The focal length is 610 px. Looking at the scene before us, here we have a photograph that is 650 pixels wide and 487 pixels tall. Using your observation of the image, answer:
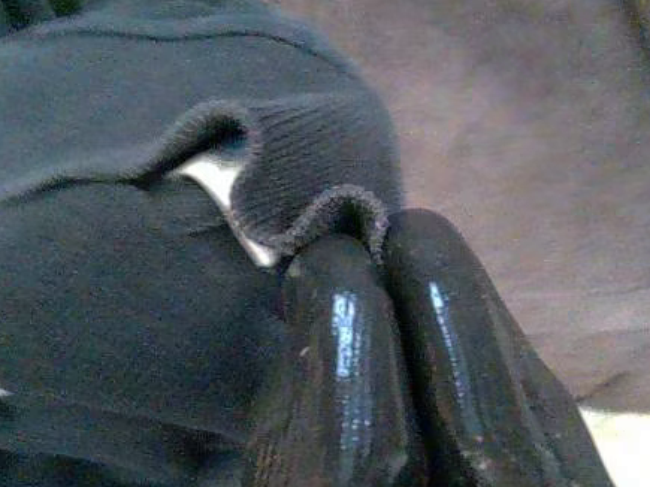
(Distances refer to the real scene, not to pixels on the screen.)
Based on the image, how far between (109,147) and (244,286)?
4.0 cm

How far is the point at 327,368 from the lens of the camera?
2.45 inches

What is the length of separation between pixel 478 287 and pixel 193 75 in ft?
0.29

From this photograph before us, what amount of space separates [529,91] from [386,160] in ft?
1.89

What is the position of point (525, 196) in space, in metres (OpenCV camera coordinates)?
(0.182, -0.042, 0.569)

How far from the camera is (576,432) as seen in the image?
0.06 m

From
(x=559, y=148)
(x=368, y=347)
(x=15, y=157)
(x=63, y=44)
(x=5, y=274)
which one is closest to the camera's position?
(x=368, y=347)

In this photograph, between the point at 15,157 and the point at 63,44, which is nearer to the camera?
the point at 15,157

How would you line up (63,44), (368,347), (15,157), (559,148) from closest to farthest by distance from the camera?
(368,347), (15,157), (63,44), (559,148)

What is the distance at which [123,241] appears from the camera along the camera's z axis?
9.9 centimetres

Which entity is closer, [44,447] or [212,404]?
[212,404]

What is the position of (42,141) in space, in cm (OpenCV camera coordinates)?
(-5.7, -2.1, 11.9)

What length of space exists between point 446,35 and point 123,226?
64.8cm

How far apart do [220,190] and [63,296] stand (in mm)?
31

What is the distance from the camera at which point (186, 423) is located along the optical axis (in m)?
0.10

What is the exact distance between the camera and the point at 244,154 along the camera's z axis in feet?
0.32

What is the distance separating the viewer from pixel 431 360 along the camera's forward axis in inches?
2.59

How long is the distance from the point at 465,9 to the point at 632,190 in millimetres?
288

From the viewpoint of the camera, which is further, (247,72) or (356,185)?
(247,72)

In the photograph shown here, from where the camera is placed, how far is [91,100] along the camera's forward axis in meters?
0.13

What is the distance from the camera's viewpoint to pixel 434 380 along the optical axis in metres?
0.06

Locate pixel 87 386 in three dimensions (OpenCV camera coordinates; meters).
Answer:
(-0.038, 0.023, 0.094)

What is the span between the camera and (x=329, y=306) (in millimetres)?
69
